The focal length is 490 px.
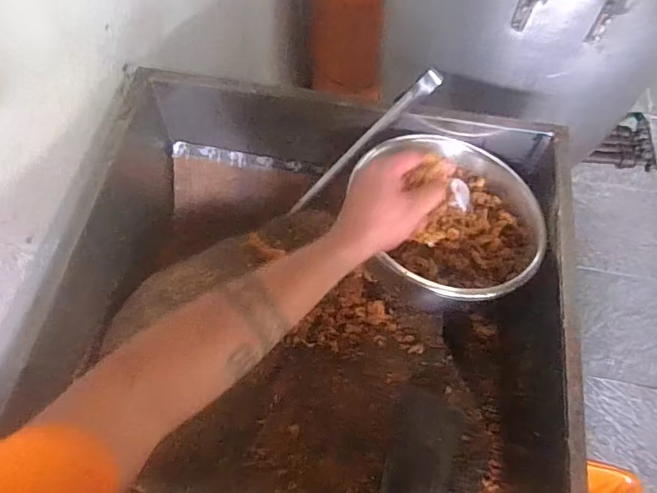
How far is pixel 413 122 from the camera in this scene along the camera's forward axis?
0.749 meters

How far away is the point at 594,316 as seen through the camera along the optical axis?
5.795 feet

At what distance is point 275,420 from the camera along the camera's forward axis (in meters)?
0.641

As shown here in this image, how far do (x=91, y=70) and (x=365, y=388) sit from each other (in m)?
0.559

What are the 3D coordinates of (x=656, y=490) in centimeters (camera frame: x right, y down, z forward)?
(105.6, 78.9, 148.2)

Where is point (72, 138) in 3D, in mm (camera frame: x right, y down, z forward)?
(-328, -134, 658)

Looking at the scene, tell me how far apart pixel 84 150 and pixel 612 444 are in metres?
1.753

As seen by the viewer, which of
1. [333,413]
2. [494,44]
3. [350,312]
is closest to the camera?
[333,413]

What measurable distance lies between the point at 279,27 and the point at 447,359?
4.326 feet

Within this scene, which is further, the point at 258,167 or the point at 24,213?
the point at 258,167

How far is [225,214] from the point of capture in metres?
0.921

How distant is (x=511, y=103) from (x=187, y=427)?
28.29 inches

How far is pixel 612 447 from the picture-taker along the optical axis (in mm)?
1568

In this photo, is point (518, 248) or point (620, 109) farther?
point (620, 109)

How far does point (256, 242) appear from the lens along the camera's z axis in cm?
77.0

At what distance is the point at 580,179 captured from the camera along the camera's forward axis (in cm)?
209.7

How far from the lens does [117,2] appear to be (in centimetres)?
74.1

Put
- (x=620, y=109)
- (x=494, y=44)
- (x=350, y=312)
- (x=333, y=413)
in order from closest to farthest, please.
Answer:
1. (x=333, y=413)
2. (x=350, y=312)
3. (x=494, y=44)
4. (x=620, y=109)

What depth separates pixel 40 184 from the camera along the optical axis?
0.606 metres

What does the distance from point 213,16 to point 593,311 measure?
5.142 ft

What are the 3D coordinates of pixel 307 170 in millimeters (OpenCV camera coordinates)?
(-35, -125, 867)

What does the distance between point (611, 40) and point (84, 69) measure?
0.730 meters

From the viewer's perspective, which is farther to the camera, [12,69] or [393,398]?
[393,398]
